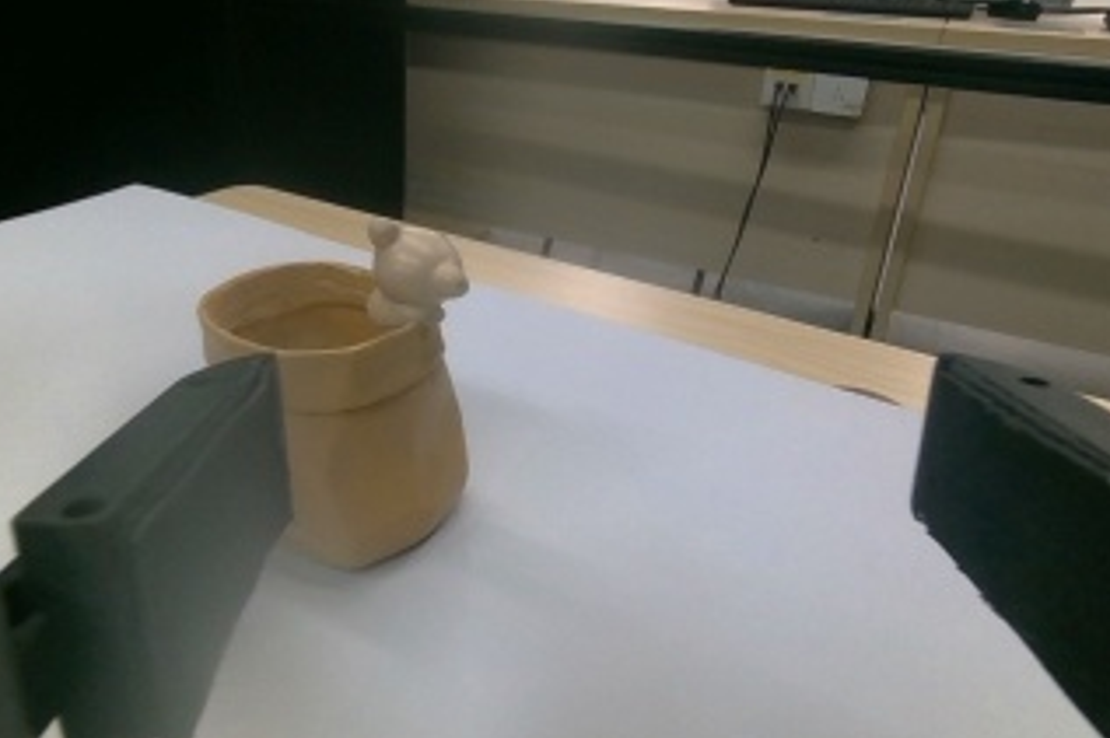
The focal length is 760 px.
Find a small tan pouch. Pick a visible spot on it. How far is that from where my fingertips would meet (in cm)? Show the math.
Where the fingertips would meet: pixel (591, 385), depth ≈ 11.2 cm
Small tan pouch: pixel (376, 431), depth ≈ 22.7 cm
Forward = object depth - fingertip depth = 22.7 - 11.2 = 11.5 cm
Right of the fingertips ≈ -5.5 cm
Down from the fingertips ≈ 2.1 cm
Distance = √(forward² + right² + down²) = √(11.5² + (-5.5)² + 2.1²) = 12.9 cm
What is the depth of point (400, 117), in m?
1.400
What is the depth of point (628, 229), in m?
1.619
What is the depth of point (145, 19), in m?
1.125
